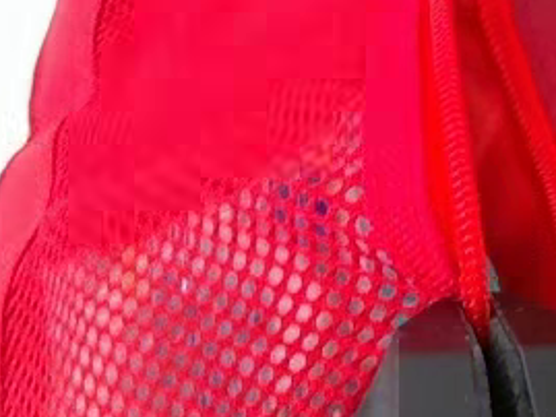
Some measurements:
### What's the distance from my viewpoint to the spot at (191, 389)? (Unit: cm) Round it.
13 cm.

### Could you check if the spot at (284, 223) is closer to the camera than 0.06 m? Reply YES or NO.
NO.

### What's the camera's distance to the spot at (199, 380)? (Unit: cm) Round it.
13 cm.

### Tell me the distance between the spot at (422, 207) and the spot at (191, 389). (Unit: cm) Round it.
5 cm.

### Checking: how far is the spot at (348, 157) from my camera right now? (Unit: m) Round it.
0.13 m.

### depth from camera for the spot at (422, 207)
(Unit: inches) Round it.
4 in.

